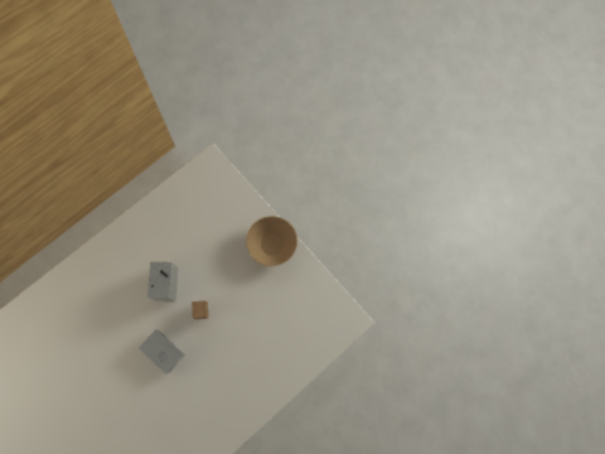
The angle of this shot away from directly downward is 15 deg.
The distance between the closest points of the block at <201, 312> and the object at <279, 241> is 0.129 metres.
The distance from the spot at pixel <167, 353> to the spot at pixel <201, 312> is 0.107 metres.
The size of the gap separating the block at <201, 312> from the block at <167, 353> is 0.065 metres.
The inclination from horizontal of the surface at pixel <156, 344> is 1 deg.
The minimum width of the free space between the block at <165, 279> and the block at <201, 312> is 0.039 metres.
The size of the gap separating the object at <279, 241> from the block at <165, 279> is 0.152 metres.
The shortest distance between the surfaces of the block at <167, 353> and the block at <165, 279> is 0.059 metres.
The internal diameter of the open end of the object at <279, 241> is 0.103 metres.
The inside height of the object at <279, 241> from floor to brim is 0.039 metres.
